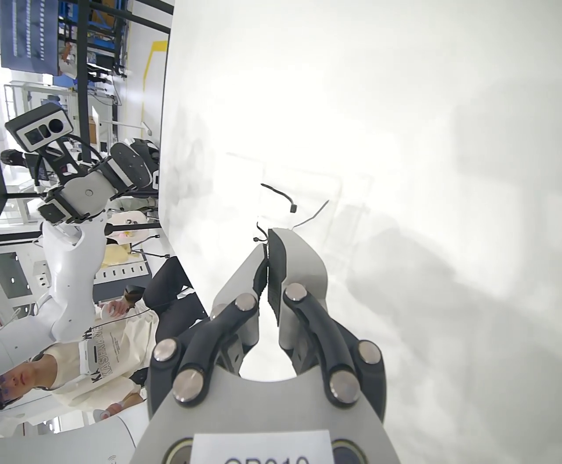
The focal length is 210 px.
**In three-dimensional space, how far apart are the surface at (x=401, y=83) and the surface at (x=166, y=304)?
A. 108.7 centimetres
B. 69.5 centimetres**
A. 108.7 centimetres

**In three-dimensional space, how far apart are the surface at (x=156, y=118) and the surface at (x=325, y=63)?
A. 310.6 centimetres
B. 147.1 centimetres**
A. 310.6 centimetres

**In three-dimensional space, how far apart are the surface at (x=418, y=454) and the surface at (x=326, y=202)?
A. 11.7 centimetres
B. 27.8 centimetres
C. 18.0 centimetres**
C. 18.0 centimetres

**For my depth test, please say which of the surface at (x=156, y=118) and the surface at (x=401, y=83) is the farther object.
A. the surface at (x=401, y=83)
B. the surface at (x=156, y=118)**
B. the surface at (x=156, y=118)

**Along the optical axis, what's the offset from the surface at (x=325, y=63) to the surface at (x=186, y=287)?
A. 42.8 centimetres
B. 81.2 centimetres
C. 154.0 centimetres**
B. 81.2 centimetres

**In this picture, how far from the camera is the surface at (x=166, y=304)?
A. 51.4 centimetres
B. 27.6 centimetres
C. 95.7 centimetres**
C. 95.7 centimetres

